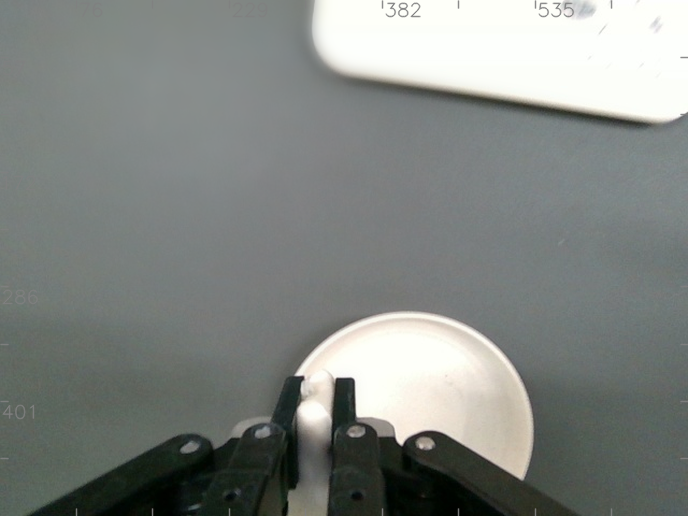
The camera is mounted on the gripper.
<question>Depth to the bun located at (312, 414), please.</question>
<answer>approx. 12.7 cm</answer>
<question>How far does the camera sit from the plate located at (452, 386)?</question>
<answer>approx. 33.2 cm</answer>
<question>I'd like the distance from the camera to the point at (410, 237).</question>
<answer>approx. 33.4 cm</answer>
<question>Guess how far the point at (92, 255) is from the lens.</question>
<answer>approx. 33.7 cm</answer>
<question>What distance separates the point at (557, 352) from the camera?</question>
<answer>approx. 34.0 cm</answer>
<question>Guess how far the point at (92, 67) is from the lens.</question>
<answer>approx. 32.5 cm</answer>
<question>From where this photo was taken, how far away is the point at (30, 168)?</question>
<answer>approx. 33.2 cm</answer>
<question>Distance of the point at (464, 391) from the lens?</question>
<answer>approx. 33.2 cm</answer>
